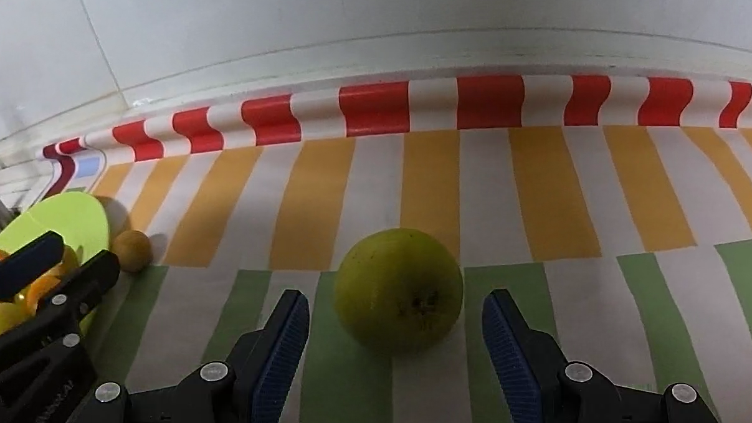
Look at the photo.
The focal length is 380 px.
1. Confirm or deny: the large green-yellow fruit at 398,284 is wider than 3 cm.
yep
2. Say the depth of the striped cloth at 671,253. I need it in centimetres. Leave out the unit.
16.2
